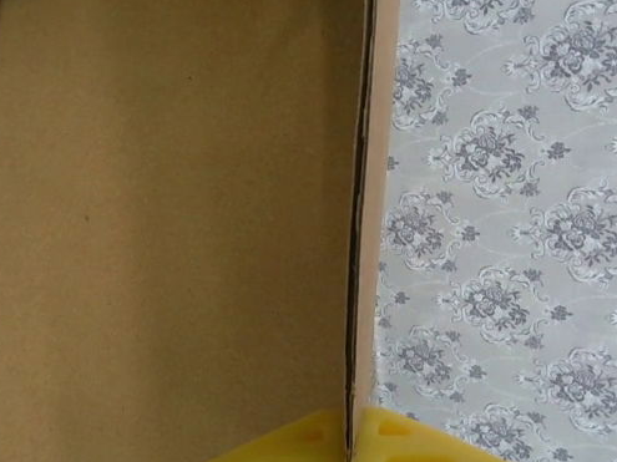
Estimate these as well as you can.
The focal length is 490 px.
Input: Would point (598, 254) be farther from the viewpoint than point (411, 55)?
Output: Nope
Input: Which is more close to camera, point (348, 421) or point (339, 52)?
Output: Point (348, 421)
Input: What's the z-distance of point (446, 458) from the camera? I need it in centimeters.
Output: 6.9 cm
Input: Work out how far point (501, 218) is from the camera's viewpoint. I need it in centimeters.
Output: 35.1 cm
